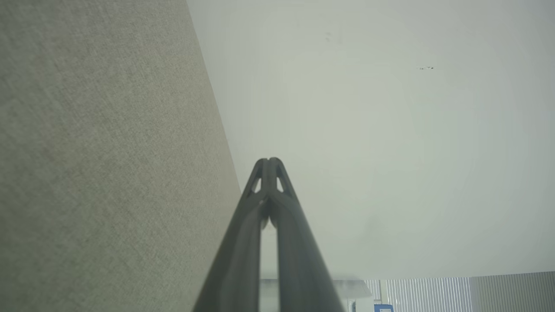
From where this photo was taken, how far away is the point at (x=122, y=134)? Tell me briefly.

Roughly 17.5 centimeters from the viewpoint.

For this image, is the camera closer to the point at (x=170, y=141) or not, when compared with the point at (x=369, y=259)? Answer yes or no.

yes

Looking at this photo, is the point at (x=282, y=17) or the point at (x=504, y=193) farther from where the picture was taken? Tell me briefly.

The more distant is the point at (x=504, y=193).

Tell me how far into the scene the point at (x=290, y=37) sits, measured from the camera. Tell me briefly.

It's roughly 52.5 centimeters from the lens.

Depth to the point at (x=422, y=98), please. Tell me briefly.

60.7 centimeters, roughly.

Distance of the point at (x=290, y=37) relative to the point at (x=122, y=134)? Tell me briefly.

I'd say 46.5 centimeters.

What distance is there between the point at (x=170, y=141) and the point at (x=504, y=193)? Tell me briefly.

Best guess: 109.8 centimeters.

